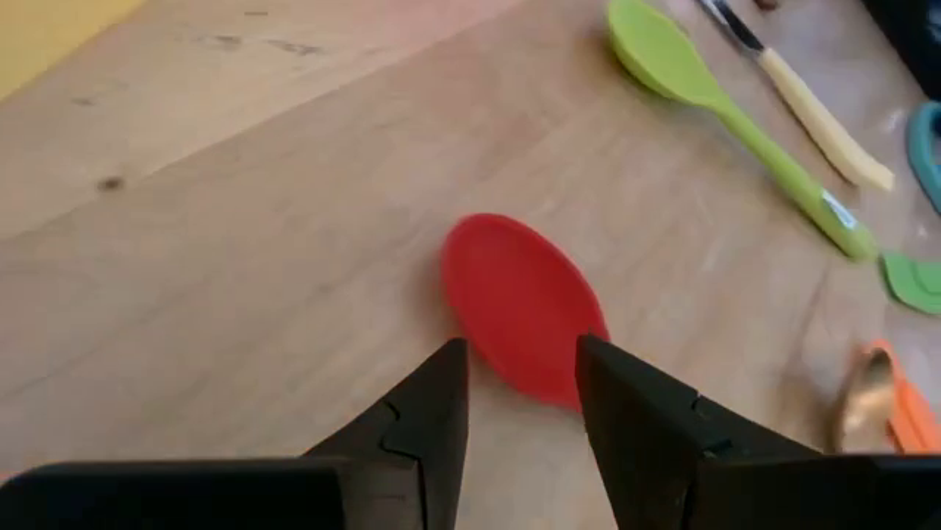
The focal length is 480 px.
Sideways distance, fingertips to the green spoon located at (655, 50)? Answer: right 6.6 cm
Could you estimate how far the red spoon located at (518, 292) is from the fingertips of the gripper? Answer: 2.7 cm
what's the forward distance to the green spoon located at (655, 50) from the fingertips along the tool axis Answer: 12.5 cm
